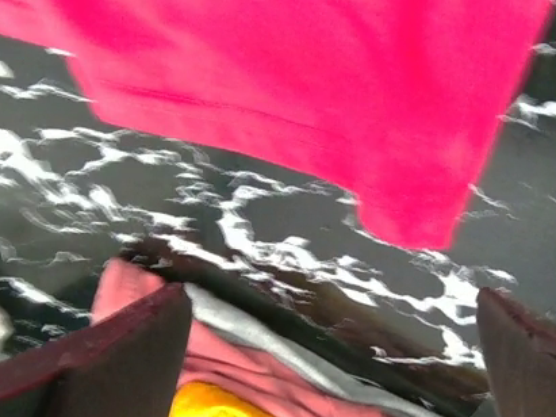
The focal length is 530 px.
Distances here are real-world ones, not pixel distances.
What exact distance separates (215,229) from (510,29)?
167mm

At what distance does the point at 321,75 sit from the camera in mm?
193

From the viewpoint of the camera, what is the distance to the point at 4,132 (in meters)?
0.29

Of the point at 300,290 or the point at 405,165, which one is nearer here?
the point at 405,165

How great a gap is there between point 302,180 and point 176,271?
4.38 inches

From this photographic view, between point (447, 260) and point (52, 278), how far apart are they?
0.858 feet

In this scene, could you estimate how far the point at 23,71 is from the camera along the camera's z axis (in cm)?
25.9

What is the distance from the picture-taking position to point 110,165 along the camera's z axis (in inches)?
10.78

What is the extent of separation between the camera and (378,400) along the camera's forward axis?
0.29 metres

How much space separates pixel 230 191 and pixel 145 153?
45 millimetres

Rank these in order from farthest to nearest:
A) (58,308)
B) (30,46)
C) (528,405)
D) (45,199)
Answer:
(58,308), (45,199), (30,46), (528,405)

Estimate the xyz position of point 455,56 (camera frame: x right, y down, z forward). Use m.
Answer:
(0.058, -0.050, 0.169)

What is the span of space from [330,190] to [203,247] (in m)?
0.09

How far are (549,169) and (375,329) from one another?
0.13 meters

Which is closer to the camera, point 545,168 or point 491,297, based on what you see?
point 491,297

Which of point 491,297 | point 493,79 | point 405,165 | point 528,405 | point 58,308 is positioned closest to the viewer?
point 528,405

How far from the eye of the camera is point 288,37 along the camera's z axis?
19.0 cm

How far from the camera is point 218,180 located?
0.821ft

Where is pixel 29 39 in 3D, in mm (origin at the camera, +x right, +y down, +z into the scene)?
(-106, -72, 242)

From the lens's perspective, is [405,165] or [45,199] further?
[45,199]

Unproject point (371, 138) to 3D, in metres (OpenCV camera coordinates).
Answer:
(0.036, -0.026, 0.198)

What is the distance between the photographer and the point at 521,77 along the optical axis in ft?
0.55

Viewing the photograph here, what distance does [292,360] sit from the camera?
0.29 metres
